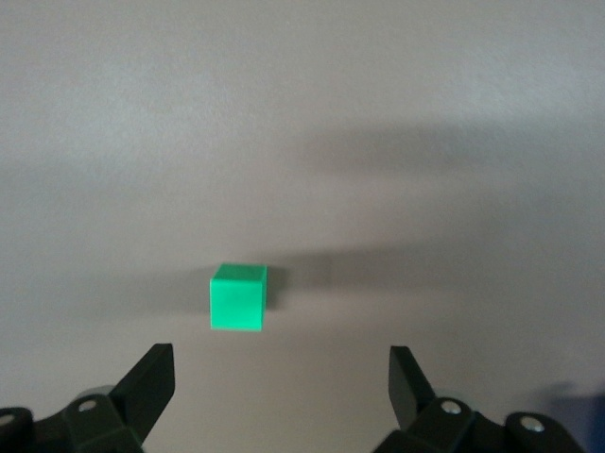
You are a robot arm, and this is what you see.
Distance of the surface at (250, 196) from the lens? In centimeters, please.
24.3
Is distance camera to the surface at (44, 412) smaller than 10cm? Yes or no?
no
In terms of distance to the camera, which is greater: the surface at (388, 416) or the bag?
bag not found
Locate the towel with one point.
not in frame
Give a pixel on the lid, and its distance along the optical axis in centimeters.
no lid in this image
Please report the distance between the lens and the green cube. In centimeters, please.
22.8
